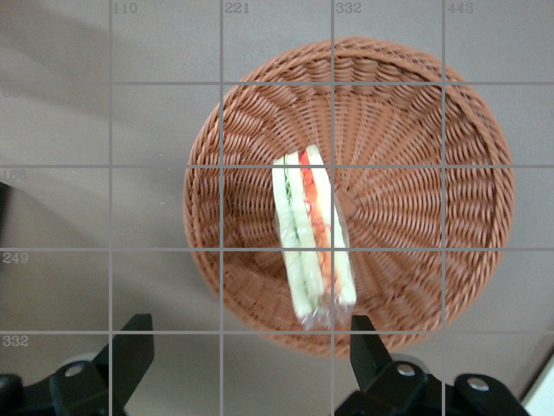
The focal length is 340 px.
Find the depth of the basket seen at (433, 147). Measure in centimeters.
approximately 32.5 cm
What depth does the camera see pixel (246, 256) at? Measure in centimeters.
approximately 36.0 cm
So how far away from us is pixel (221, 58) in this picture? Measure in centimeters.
approximately 32.7 cm
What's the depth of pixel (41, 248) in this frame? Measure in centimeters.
approximately 39.1 cm
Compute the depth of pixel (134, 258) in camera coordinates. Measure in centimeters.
approximately 38.5 cm
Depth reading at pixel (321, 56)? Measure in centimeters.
approximately 27.0 cm
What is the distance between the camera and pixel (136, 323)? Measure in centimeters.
approximately 13.6 cm
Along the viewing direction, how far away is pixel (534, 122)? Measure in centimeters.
approximately 31.9 cm
